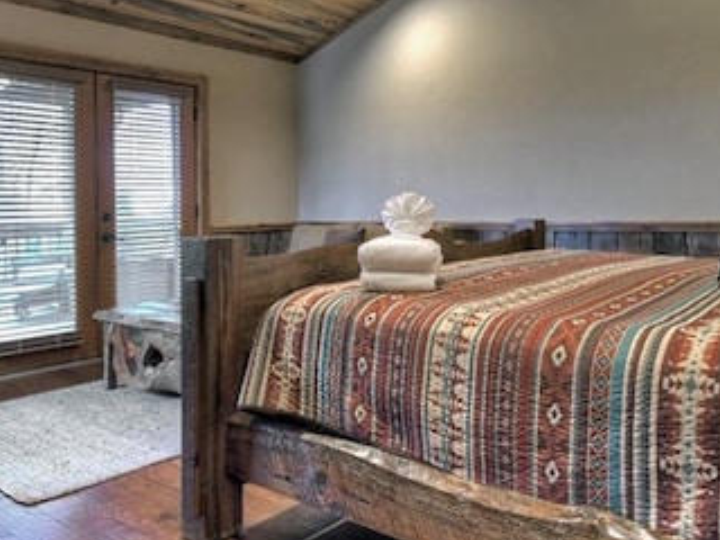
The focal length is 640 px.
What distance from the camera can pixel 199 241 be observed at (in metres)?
1.97

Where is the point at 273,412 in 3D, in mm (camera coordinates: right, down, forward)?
(-229, 399, 1979)

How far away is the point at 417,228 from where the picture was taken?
2010mm

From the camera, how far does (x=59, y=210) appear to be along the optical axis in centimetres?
459

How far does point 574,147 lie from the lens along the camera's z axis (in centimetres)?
389

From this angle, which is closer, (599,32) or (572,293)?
(572,293)

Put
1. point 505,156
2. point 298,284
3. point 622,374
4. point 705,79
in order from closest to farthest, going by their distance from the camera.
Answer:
point 622,374
point 298,284
point 705,79
point 505,156

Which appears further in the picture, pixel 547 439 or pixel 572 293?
pixel 572 293

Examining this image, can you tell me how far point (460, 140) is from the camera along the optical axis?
4.53 metres

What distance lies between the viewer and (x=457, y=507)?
1546 mm

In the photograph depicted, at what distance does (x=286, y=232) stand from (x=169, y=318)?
7.68 ft

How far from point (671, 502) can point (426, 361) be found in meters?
0.62

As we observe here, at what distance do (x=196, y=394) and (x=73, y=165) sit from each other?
3092mm

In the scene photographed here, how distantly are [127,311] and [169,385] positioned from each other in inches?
19.9

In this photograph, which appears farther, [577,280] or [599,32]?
[599,32]

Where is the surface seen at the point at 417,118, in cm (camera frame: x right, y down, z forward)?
(46, -117, 480)

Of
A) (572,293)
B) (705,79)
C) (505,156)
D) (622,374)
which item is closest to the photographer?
(622,374)

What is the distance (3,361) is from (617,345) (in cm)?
416

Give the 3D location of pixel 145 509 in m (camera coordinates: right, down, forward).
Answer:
(-0.70, 0.80, 2.47)

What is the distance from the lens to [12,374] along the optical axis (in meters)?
4.49

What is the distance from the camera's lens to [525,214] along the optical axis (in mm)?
4211

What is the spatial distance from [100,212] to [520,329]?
396 centimetres

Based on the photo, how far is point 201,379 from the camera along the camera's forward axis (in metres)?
2.05
